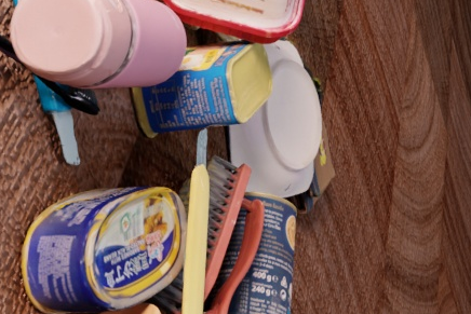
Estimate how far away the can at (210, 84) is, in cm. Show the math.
Edge pixels: (132, 98), (272, 77)
Physical span ≈ 11.4 cm
Apparent span = √((272 - 132)² + (98 - 77)²) = 142 px
Focal length ≈ 990 px
Distance = focal length · physical span / apparent span = 990 · 11.4 / 142 = 79.5 cm
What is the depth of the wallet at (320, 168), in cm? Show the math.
Edge pixels: (327, 144), (297, 208)
Physical span ≈ 8.1 cm
Apparent span = √((327 - 297)² + (208 - 144)²) = 71 px
Distance = focal length · physical span / apparent span = 990 · 8.1 / 71 = 112.9 cm
